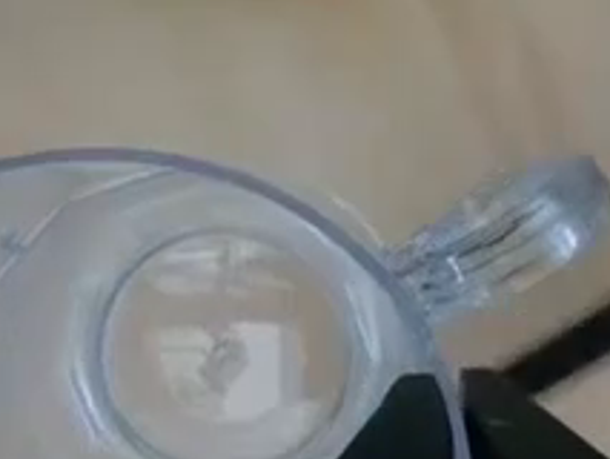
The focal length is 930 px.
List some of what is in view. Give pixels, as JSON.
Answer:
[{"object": "glass", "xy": [87, 394]}, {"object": "handle", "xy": [511, 228]}]

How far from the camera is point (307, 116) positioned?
0.383 meters

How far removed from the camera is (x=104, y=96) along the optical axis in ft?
1.308

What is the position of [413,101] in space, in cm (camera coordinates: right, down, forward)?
(4.4, -5.1, 37.5)

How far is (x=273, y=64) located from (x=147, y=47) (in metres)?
0.055

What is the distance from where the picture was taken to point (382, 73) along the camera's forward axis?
37.7cm

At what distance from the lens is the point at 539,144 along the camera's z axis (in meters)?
0.366

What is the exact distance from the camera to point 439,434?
0.274 ft

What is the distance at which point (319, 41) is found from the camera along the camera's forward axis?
381mm

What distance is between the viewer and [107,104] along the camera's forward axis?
39.9 centimetres

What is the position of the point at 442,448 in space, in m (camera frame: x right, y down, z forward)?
(0.012, 0.019, 0.081)

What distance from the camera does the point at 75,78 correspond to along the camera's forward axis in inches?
15.78
